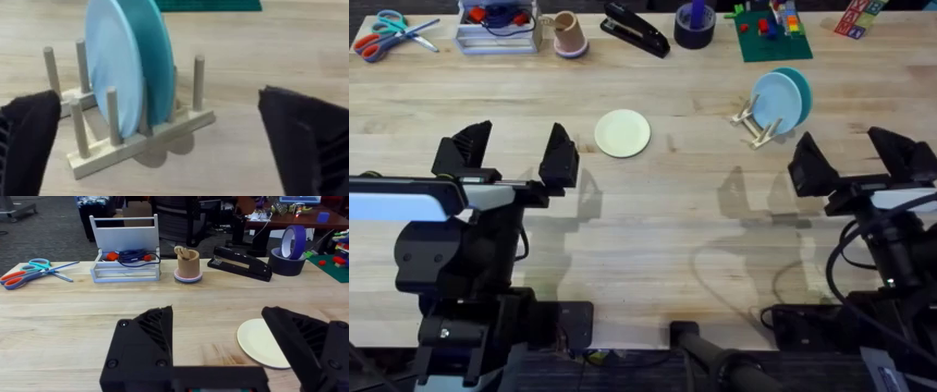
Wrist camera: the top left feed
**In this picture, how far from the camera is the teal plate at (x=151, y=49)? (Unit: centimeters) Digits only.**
31.5

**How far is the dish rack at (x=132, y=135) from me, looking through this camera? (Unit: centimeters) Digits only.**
32.4

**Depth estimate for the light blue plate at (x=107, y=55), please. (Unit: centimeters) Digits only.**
34.2

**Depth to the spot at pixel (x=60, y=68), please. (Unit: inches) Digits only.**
17.2

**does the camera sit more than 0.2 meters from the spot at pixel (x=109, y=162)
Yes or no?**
yes

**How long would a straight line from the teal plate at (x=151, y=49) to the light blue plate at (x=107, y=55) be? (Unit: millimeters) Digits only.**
45

